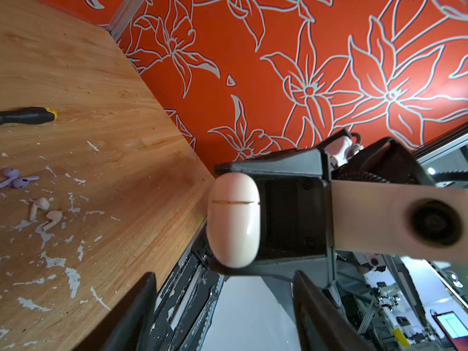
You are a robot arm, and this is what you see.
Input: Does the white charging case at 233,218 measure wider than 1 cm?
Output: yes
Input: To reach where the white charging case at 233,218 sits, must the white earbuds move closer to the camera or farther from the camera?
Output: closer
Input: quick one: does the white earbuds move right or left to get to the white charging case at 233,218?
Output: right
